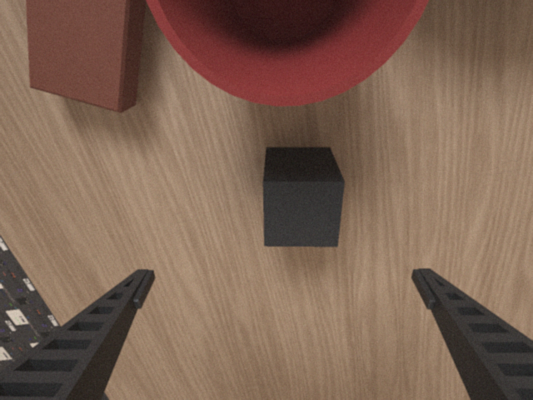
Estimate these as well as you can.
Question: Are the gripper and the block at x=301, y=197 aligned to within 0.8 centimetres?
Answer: No

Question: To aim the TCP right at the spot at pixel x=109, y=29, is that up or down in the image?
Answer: Up

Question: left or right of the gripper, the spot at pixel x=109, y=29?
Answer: Left

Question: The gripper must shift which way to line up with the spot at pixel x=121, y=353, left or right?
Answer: Left

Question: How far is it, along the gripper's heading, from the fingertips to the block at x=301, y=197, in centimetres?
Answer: 3.2 centimetres

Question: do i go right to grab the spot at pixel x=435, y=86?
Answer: Yes

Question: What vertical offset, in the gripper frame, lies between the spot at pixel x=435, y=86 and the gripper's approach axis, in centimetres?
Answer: Up 5.6 centimetres

